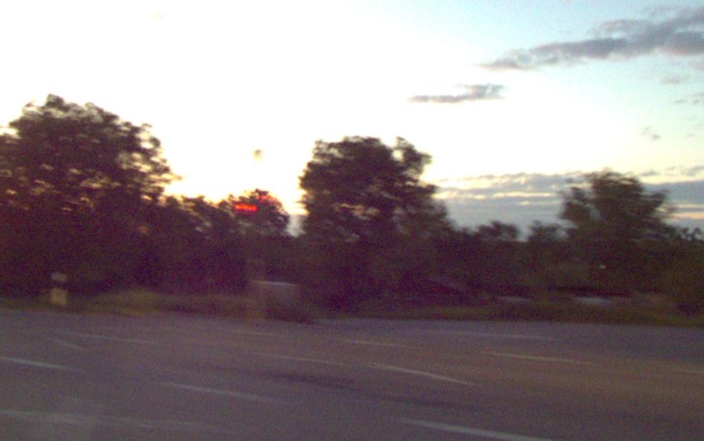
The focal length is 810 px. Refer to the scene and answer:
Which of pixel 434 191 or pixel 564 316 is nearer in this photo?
pixel 564 316

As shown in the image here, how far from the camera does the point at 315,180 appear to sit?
61884mm

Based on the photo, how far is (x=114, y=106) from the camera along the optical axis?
27848mm

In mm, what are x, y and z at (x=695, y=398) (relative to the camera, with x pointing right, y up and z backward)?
(3741, -1934, -9824)

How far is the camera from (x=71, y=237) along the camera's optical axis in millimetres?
27406

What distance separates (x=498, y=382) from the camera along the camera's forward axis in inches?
415

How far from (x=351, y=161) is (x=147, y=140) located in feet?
59.6

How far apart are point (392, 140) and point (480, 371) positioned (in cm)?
5257

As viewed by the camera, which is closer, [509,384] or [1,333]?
[509,384]

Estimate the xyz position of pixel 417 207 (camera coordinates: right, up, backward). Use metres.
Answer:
(4.45, 0.91, -59.98)

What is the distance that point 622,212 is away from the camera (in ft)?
217

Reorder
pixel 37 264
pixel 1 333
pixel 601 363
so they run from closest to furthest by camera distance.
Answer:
1. pixel 601 363
2. pixel 1 333
3. pixel 37 264

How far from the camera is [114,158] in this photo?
89.8ft

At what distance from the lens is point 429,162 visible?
6274cm

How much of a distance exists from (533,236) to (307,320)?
49.8 metres

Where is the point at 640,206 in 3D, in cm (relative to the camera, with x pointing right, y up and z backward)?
(2099, 97, -6542)

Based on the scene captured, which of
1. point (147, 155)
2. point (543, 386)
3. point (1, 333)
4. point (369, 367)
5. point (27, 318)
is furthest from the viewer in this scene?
point (147, 155)

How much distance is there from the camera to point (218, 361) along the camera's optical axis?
37.3 feet

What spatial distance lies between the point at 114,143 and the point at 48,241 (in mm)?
7705

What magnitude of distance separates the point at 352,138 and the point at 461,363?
54373mm

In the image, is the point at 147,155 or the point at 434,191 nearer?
the point at 147,155

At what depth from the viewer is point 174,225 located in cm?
5290

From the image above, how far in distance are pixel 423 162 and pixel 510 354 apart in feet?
157
